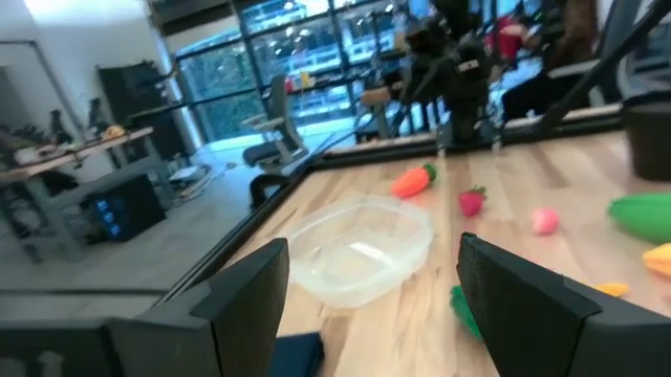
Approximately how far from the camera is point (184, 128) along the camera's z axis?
448.0 cm

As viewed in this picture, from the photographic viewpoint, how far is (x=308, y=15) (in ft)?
14.218

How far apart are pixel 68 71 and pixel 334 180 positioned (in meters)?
4.430

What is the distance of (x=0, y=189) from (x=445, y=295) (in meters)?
3.913

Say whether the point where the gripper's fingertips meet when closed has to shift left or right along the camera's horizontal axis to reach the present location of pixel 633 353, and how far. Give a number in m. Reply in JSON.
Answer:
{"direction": "right", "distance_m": 0.033}

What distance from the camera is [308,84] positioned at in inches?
181.34

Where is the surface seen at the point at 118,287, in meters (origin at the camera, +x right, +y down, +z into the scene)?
(-1.470, 0.635, 2.250)

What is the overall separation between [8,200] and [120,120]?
126.0cm

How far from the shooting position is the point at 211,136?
16.961 feet

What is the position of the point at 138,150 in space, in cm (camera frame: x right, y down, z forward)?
(-210.8, -44.6, 355.7)

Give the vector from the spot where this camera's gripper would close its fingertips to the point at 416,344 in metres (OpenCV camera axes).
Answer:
(0.057, 0.112, 0.183)

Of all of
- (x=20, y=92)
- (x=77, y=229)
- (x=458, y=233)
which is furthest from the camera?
(x=20, y=92)

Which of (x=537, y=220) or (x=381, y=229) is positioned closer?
(x=537, y=220)

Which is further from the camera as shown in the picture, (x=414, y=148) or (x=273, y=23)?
(x=273, y=23)

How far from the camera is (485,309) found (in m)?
0.088

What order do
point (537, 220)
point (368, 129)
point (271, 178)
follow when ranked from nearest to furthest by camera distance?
point (537, 220)
point (271, 178)
point (368, 129)

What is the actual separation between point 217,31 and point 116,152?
222.3 cm

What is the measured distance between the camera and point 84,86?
12.564 ft

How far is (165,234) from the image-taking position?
294.8 cm

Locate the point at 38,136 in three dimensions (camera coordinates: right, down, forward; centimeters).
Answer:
(-251.7, -46.8, 281.4)

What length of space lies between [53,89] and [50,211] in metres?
1.661

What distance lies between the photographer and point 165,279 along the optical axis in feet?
7.247

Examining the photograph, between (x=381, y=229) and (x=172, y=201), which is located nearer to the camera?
(x=381, y=229)

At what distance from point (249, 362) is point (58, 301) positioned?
2.948 m

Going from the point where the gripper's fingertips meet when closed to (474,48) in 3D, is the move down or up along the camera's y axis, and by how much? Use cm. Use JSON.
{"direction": "up", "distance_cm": 23.3}

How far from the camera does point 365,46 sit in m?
4.301

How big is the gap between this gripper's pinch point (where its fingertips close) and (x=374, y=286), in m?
0.242
